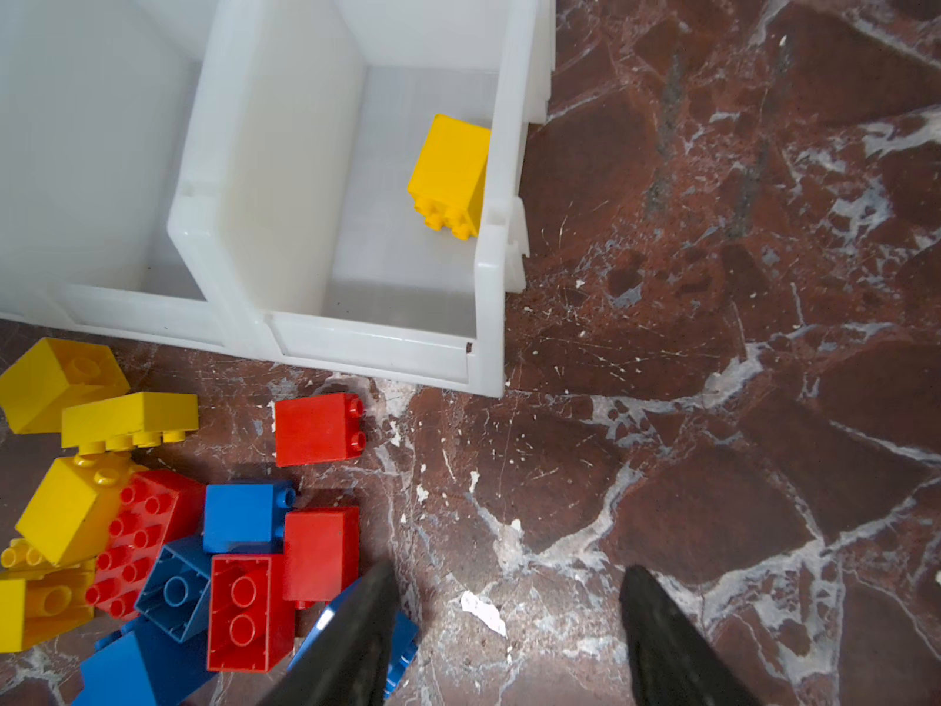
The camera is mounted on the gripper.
Question: Explaining to a person looking back at the camera: is the yellow brick near (449,177) on their left or right relative to the blue lego near (244,508)?
Answer: left

Question: Reading this photo left to right like a line of text, which comes first, the yellow brick near (449,177) or the blue lego near (244,508)?
Answer: the blue lego

Question: A caption banner slides in from one edge of the photo. From which edge, top or bottom, must it come to cover the blue lego near (244,508) before the yellow brick near (449,177)?
Answer: bottom

